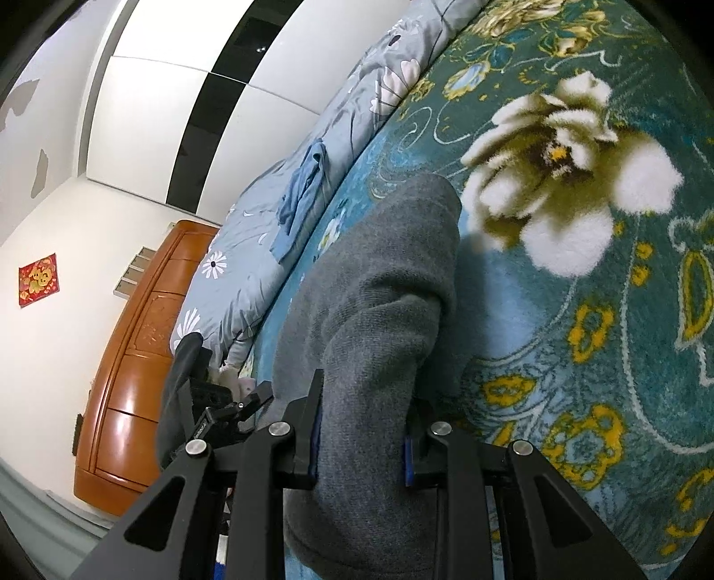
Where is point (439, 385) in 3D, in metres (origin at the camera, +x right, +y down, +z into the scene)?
(0.049, 0.046, 0.152)

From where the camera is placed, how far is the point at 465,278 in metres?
0.158

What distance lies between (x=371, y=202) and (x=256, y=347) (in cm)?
52.9

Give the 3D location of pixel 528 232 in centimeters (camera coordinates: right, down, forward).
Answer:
(9.3, -4.0, 12.3)

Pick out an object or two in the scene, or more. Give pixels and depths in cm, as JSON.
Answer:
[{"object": "brown wooden headboard", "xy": [139, 357], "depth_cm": 87.9}, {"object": "crumpled blue cloth", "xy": [304, 192], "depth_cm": 52.8}, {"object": "blanket", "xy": [579, 357], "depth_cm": 8.5}]

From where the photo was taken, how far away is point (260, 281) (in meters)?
0.645

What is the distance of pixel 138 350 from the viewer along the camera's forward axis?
0.895 meters

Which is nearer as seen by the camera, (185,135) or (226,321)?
(226,321)

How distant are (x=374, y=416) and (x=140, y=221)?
7.102ft

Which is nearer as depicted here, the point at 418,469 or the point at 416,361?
the point at 418,469

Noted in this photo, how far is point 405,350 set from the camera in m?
0.095

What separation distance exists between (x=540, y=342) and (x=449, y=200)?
89 mm

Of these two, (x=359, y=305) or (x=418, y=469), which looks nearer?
(x=418, y=469)

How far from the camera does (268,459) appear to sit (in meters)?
0.064

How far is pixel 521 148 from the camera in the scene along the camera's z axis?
13.5 centimetres

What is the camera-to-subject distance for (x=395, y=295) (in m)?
0.107

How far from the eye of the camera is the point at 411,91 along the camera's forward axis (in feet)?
1.108

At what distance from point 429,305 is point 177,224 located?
192.9cm
